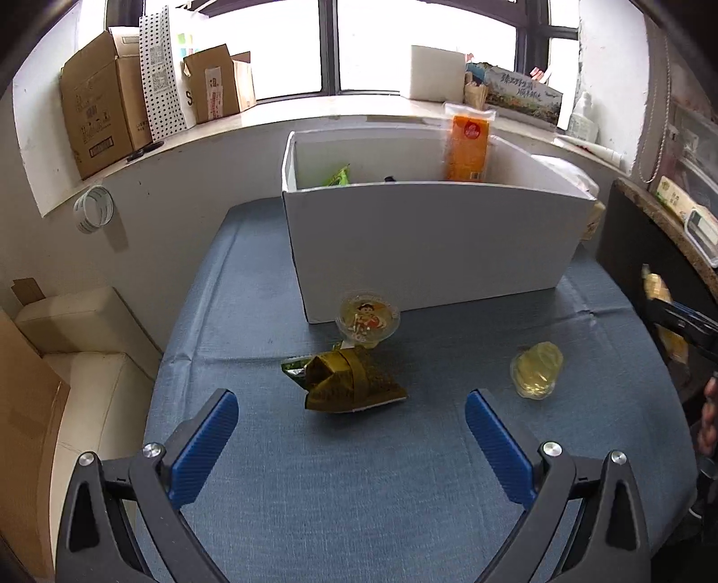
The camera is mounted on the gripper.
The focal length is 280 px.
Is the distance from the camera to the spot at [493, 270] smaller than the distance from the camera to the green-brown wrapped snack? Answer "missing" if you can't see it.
No.
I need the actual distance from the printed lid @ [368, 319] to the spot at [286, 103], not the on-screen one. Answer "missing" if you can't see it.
702 millimeters.
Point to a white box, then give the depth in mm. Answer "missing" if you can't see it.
[426, 242], 190 millimeters
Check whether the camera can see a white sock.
No.
